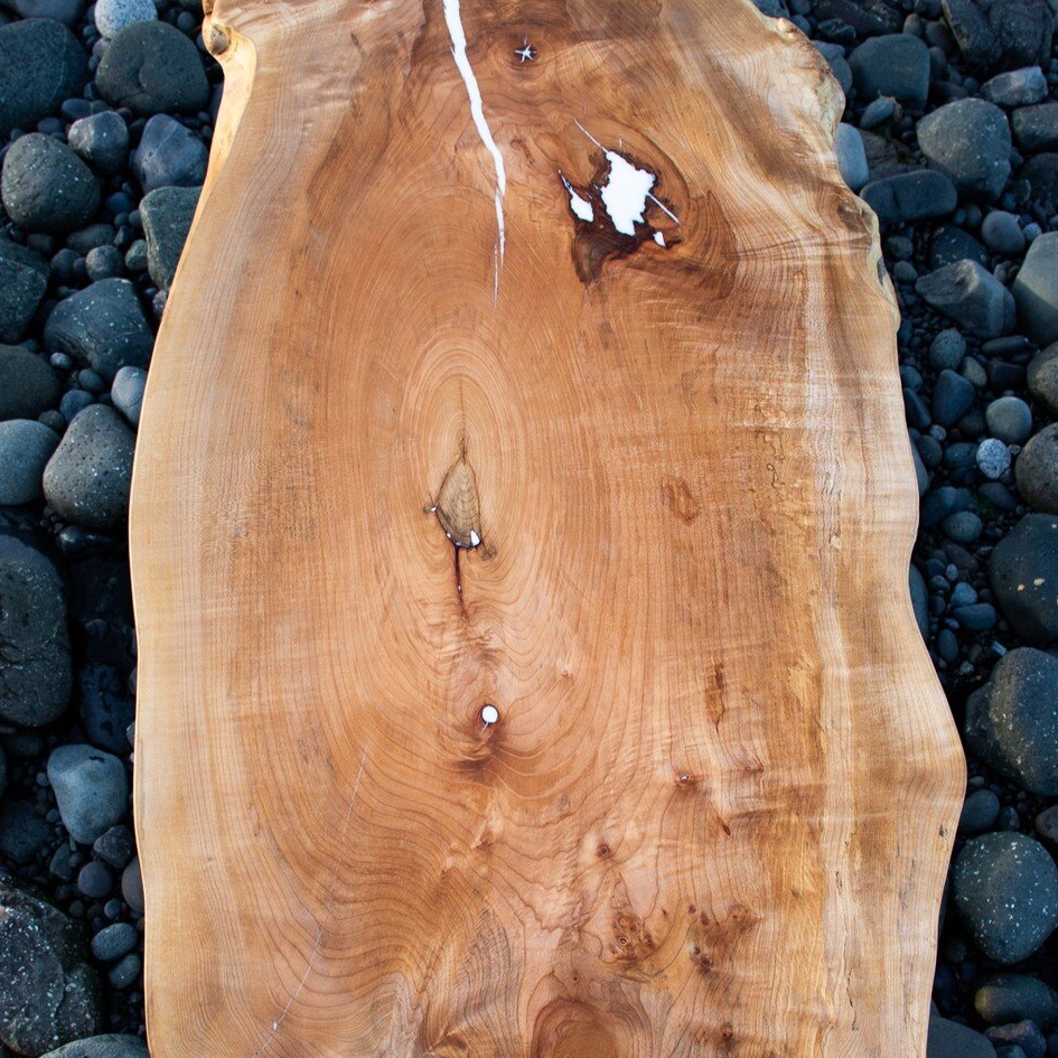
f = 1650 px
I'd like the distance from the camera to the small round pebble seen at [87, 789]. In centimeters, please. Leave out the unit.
163.7
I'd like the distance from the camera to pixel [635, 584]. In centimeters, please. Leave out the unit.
129.5
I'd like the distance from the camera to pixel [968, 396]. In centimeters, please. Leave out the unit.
187.7
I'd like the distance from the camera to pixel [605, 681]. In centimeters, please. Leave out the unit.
127.5
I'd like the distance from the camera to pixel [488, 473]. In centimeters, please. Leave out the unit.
132.3
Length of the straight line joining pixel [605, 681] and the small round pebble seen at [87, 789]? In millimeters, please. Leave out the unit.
623
